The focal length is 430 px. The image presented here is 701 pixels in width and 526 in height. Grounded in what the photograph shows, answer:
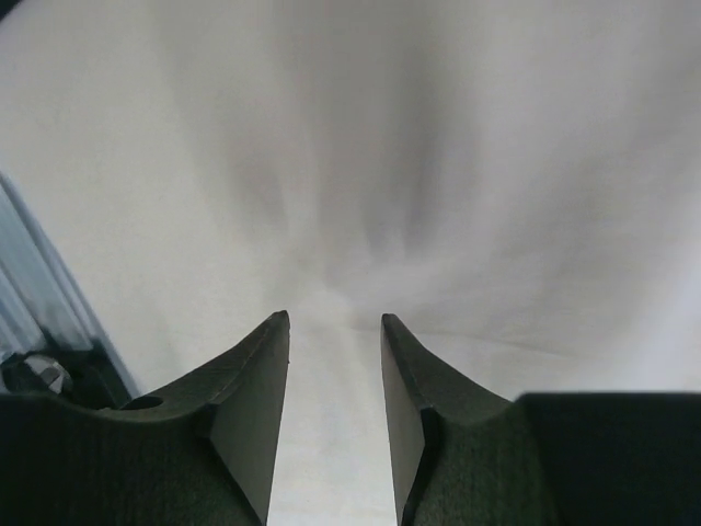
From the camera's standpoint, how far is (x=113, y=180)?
0.182 m

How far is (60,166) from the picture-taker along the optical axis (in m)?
0.183

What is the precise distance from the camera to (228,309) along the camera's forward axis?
20.5cm

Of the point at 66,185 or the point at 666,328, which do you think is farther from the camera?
the point at 66,185

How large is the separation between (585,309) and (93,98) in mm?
210

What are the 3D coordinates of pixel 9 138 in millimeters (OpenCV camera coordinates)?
(-147, -55, 181)

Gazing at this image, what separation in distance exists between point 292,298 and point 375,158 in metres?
0.075

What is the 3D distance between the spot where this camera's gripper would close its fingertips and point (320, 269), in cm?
4.0

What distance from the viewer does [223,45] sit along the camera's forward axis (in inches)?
5.80

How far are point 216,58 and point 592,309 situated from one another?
0.170 metres

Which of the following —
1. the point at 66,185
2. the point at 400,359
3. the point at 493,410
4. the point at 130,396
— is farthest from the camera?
the point at 130,396

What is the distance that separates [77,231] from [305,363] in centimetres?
12.4

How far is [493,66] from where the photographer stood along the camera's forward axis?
0.442 ft

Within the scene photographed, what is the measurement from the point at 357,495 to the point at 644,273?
20.0 cm

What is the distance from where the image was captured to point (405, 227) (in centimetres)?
16.7

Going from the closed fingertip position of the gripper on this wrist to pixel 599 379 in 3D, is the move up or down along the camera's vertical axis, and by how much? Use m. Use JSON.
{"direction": "down", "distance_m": 0.029}

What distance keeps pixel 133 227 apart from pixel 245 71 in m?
0.090

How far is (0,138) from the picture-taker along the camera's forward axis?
0.597 feet

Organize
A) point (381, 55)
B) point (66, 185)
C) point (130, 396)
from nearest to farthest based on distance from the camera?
point (381, 55)
point (66, 185)
point (130, 396)

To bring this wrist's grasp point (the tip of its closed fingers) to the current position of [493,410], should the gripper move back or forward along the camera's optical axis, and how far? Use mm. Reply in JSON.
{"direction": "back", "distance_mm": 80}

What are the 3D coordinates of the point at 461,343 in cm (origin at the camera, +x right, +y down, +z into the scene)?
(4.7, 3.3, 18.9)

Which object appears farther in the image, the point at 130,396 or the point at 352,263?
the point at 130,396

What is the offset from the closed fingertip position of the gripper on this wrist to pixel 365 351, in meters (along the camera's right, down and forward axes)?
(0.012, 0.020, 0.052)

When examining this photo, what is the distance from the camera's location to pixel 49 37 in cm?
15.7

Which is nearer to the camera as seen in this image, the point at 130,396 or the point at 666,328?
the point at 666,328

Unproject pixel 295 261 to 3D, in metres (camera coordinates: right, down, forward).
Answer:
(-0.025, -0.003, 0.184)

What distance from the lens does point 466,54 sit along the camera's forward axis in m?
0.134
